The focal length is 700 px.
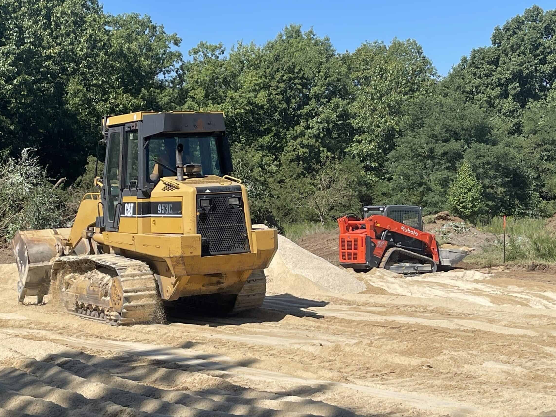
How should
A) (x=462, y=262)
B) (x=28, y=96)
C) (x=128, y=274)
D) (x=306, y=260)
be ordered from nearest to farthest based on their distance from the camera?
(x=128, y=274)
(x=306, y=260)
(x=462, y=262)
(x=28, y=96)

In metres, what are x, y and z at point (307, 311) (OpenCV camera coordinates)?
(0.53, 1.82, 12.37)

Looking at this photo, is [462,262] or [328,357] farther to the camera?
[462,262]

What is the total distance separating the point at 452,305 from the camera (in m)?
13.1

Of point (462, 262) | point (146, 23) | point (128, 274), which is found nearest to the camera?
point (128, 274)

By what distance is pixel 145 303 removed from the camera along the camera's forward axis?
995 centimetres

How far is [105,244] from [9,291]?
4.85 meters

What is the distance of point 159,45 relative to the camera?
4188 cm

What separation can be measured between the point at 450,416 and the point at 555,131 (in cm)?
3383

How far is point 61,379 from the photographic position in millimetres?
6936

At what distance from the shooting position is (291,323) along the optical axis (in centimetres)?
1084

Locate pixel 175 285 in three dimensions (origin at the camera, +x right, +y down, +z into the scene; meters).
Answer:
(-1.48, 1.11, 10.04)

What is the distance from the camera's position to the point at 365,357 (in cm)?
848

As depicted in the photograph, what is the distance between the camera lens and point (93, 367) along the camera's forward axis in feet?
24.5

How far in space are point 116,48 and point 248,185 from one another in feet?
32.3

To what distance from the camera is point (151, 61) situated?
3941 centimetres

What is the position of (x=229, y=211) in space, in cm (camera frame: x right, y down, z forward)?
(-70, 4, 1011)

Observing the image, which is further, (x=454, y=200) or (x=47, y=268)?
(x=454, y=200)

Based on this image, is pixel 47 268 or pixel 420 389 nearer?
pixel 420 389

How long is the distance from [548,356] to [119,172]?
6.62 metres

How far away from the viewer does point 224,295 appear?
37.9 feet

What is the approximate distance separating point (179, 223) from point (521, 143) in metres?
30.0

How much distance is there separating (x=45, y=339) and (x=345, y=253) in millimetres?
10245
